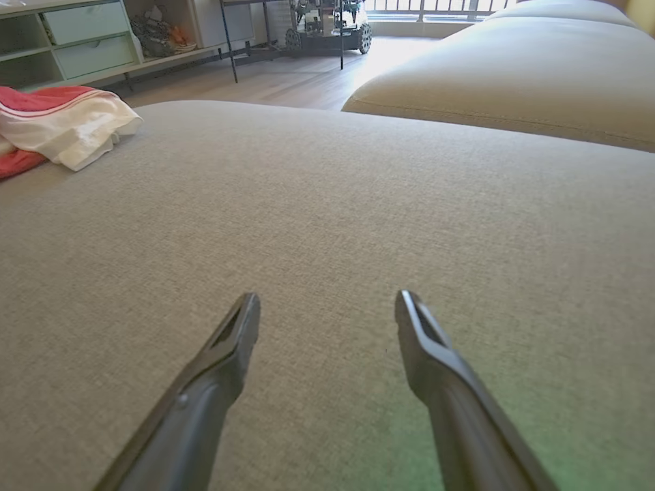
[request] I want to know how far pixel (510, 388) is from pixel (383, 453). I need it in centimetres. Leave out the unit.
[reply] 4.5
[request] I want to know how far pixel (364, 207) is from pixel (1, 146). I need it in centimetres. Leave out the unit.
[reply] 32.4
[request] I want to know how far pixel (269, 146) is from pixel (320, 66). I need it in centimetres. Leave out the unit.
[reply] 256.3
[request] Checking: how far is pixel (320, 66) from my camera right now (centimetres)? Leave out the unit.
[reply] 252.9
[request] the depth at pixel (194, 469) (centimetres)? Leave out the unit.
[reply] 6.0
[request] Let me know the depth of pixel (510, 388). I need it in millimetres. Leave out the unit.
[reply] 103
